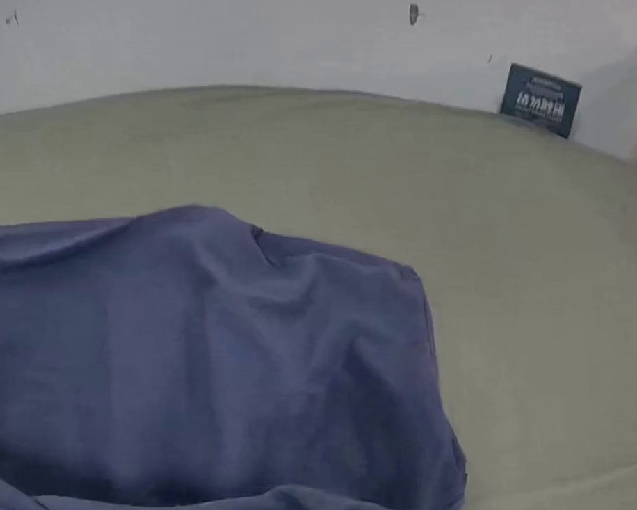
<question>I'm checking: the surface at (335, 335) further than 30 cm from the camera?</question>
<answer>No</answer>
